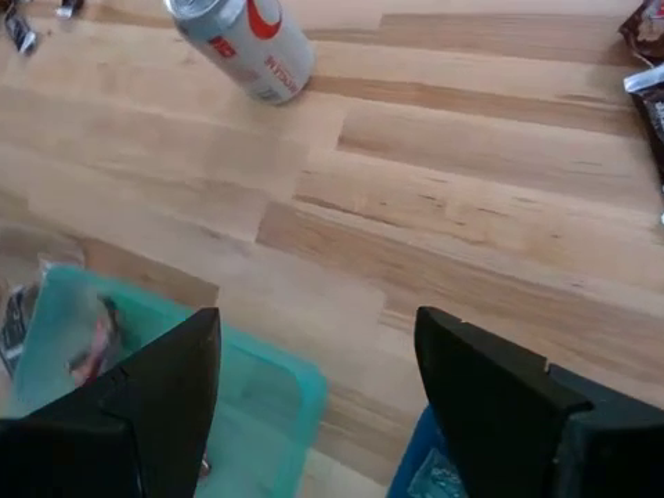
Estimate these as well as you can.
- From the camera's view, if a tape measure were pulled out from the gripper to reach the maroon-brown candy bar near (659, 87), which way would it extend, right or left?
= right
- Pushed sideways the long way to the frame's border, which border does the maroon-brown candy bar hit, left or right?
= left
